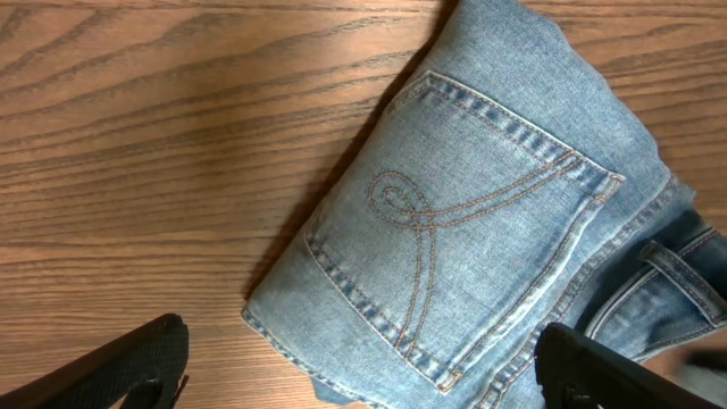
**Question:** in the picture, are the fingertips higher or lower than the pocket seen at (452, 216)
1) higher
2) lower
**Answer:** 2) lower

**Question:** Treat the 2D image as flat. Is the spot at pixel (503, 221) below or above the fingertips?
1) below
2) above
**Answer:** 2) above

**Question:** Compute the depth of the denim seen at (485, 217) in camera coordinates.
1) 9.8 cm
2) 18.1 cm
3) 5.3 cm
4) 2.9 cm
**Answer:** 2) 18.1 cm

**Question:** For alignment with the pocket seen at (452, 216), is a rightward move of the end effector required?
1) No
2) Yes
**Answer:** 2) Yes

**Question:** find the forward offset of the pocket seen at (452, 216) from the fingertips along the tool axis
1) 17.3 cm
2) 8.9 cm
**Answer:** 2) 8.9 cm

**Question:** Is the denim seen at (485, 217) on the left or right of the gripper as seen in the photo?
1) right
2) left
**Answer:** 1) right

